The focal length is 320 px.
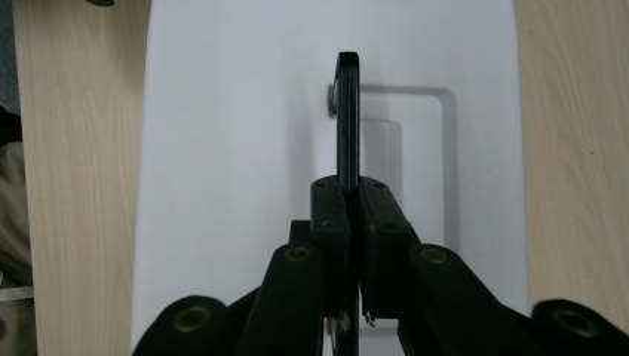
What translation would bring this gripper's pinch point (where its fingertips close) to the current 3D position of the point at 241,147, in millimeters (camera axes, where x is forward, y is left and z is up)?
(22, 39, 19)

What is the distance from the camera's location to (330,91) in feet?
0.449

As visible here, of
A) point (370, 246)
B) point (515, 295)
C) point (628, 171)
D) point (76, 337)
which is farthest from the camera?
point (628, 171)

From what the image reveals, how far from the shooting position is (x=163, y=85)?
13.4cm

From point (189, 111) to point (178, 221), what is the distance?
46 millimetres

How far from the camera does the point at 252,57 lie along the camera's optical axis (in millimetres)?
138

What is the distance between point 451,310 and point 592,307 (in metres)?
0.350

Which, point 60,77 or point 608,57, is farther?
point 608,57

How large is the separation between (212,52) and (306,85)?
0.138 ft

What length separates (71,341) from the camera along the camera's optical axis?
26.9 centimetres

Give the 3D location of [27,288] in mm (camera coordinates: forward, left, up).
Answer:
(347, 310, -120)

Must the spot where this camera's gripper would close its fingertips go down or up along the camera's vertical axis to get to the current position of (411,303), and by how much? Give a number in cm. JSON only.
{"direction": "down", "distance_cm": 2.0}

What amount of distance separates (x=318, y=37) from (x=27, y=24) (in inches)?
12.00

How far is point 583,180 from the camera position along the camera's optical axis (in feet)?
0.994

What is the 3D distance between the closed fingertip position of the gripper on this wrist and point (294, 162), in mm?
31

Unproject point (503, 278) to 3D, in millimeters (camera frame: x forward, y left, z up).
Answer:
(131, -77, -41)

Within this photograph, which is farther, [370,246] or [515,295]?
[515,295]

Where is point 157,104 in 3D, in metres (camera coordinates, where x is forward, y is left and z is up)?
(0.134, 0.065, 0.031)

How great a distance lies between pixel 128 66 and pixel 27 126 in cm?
10.0

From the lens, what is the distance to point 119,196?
0.280 m

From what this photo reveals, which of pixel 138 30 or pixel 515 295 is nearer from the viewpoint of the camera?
pixel 515 295

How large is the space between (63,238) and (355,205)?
29.4cm

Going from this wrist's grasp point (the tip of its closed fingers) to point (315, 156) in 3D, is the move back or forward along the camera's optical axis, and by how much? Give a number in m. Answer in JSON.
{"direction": "forward", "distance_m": 0.023}

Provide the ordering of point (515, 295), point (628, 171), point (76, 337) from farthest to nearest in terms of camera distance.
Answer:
point (628, 171) > point (76, 337) > point (515, 295)

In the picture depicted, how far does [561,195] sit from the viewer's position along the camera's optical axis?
30.1cm

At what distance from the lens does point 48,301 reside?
27.0cm

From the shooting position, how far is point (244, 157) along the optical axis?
0.441ft
